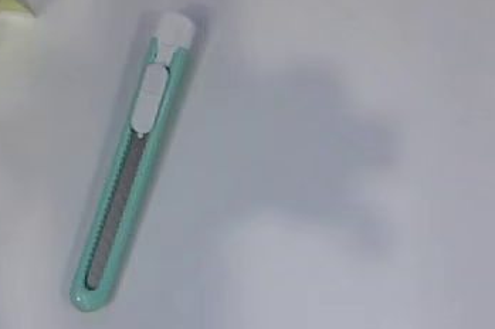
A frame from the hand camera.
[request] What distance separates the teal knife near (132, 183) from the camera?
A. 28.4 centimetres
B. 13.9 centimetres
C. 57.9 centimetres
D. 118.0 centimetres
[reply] A. 28.4 centimetres
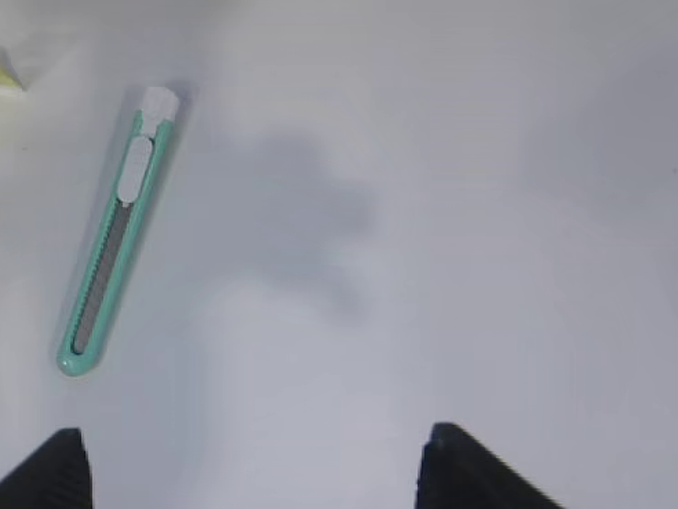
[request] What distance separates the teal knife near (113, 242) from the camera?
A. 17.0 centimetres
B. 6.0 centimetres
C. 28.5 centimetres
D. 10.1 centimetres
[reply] C. 28.5 centimetres
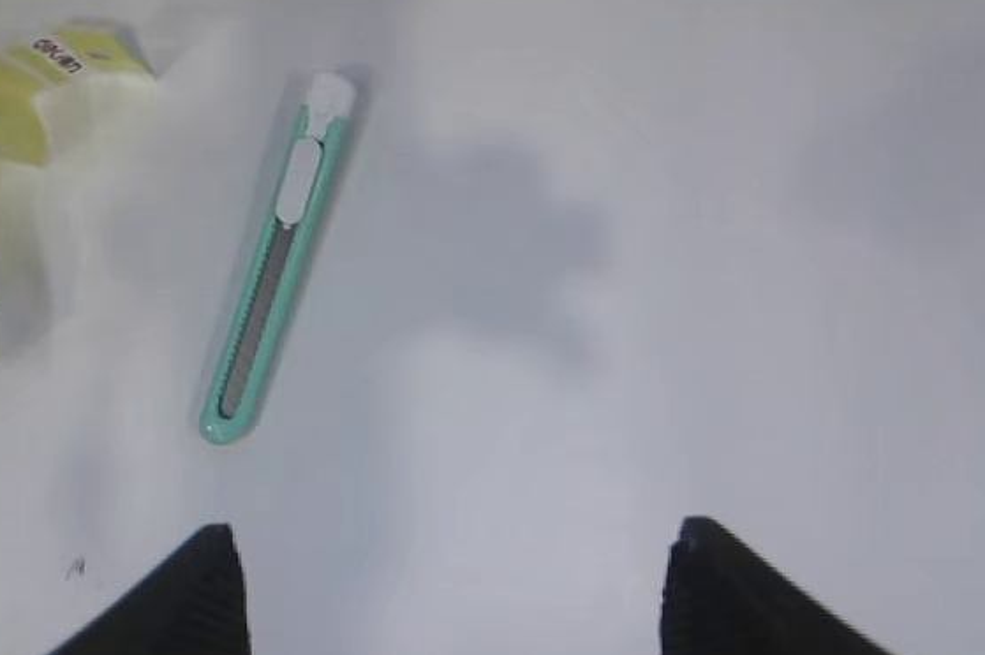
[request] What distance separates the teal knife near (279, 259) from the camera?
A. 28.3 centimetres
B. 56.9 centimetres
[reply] A. 28.3 centimetres
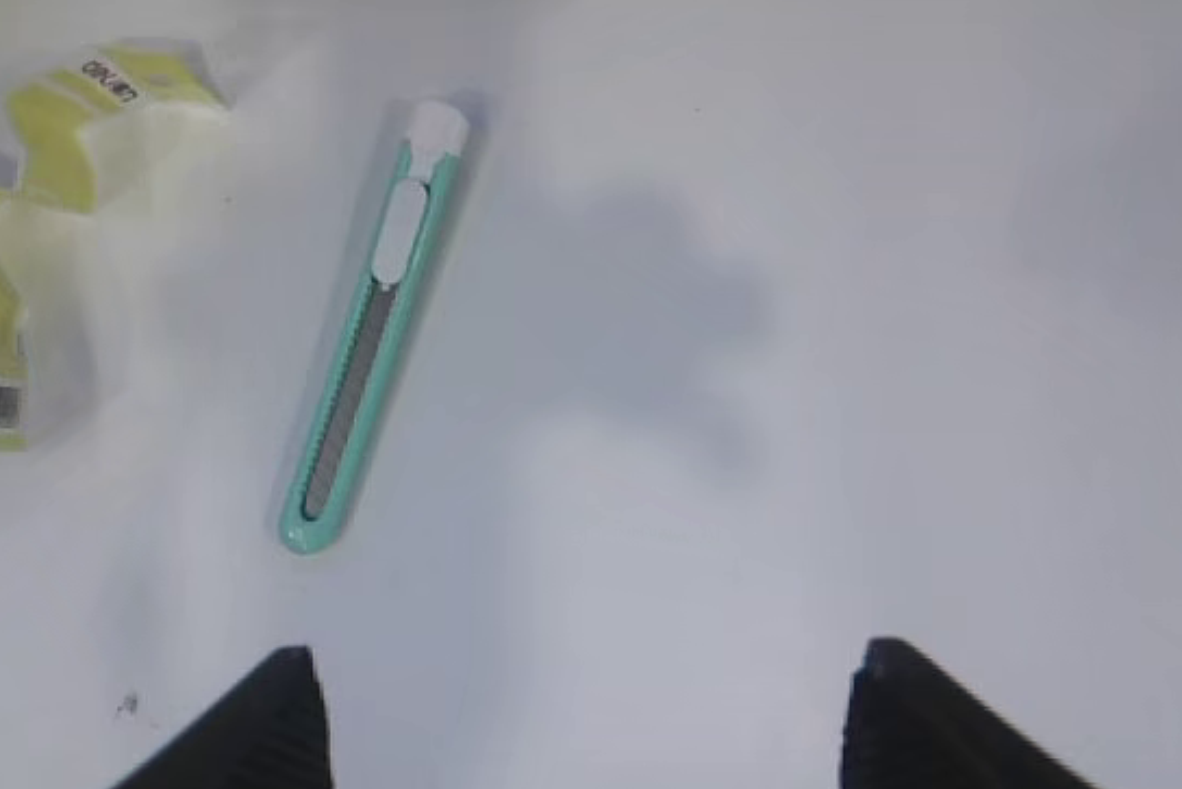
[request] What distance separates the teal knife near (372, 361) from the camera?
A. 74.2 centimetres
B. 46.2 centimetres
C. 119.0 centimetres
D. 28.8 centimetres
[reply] D. 28.8 centimetres
